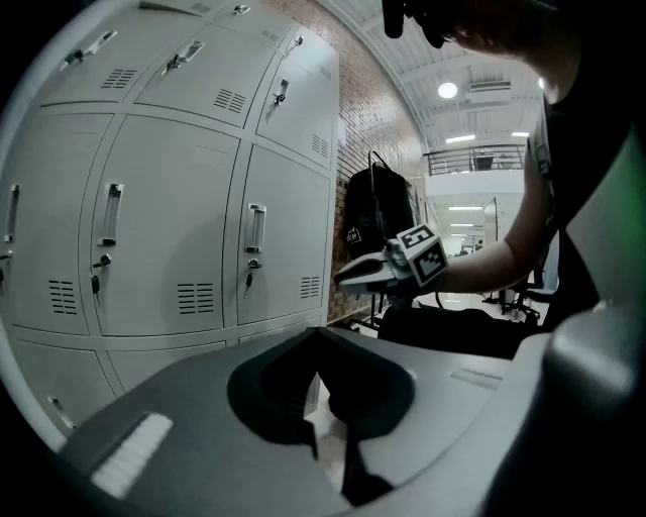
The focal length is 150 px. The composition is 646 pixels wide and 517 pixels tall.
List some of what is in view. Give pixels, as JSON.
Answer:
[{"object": "lockers", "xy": [171, 231]}, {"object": "ceiling light", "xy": [448, 92]}, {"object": "black bag", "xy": [380, 207]}, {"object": "long handle", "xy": [255, 227]}, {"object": "brick wall", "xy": [365, 122]}]

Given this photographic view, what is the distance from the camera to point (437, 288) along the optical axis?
27.2 cm

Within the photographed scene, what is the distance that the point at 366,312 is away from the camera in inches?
66.75
